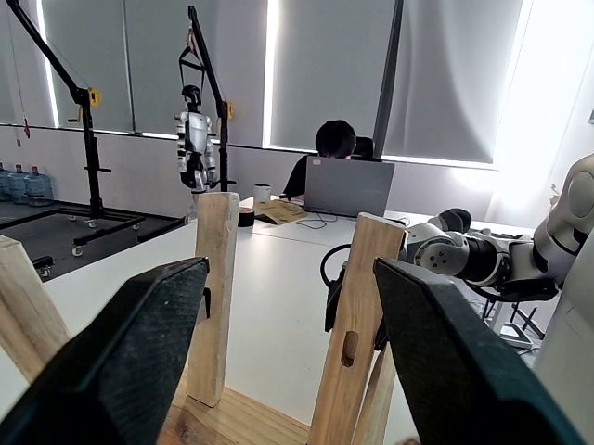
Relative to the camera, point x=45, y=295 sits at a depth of 173 mm.
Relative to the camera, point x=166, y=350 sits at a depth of 71 mm.
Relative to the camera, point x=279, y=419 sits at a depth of 273 mm.
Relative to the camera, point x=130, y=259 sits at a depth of 564 mm.
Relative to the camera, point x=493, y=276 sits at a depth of 362 mm.
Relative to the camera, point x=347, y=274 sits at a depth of 176 mm.
